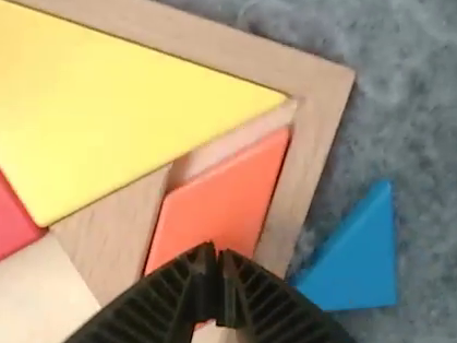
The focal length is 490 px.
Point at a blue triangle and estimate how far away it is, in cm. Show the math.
Pixel: (349, 276)
Endpoints: (337, 230), (395, 278)
Apparent size = sqrt((395 - 337)^2 + (278 - 230)^2) = 75 px
Real size ≈ 2.0 cm
Depth = focal length * real size / apparent size = 490 * 2.0 / 75 = 13.1 cm
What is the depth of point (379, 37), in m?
0.123
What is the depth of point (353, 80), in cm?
12.5
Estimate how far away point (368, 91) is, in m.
0.126
